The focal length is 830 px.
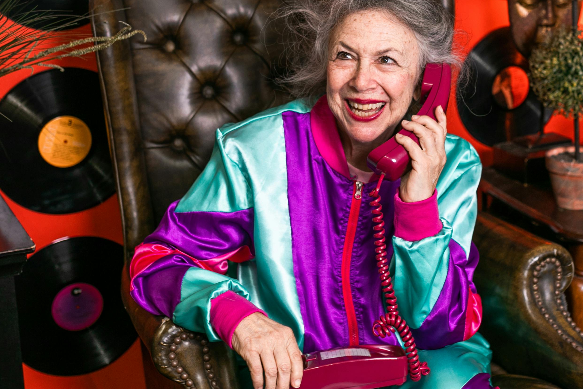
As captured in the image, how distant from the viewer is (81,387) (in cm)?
243

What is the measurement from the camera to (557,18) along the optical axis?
2.25 meters

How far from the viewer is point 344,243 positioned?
169 cm

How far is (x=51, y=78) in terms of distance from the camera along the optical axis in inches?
85.2

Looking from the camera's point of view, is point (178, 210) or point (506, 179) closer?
point (178, 210)

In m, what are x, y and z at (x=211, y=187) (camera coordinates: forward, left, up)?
(1.69, 0.16, 0.01)

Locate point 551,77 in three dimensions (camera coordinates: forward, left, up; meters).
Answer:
(2.05, -0.66, 0.30)

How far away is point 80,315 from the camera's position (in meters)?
2.36

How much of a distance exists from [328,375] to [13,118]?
114 centimetres

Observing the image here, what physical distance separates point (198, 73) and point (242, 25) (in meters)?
0.16

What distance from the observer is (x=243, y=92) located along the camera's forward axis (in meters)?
2.05

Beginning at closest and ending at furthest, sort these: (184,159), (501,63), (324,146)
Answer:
(324,146)
(184,159)
(501,63)

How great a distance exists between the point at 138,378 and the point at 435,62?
1.36 meters

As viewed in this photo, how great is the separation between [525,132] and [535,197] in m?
0.56

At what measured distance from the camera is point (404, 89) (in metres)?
1.60

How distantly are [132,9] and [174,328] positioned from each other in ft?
2.64

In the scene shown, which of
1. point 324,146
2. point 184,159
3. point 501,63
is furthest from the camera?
point 501,63

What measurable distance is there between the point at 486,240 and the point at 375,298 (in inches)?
13.8

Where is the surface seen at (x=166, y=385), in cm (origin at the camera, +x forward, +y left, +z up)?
(181, 26, -40)

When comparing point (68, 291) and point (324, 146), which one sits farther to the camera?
point (68, 291)

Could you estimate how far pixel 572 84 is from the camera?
79.2 inches

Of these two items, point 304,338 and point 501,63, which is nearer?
point 304,338

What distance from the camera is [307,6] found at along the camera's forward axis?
71.6 inches
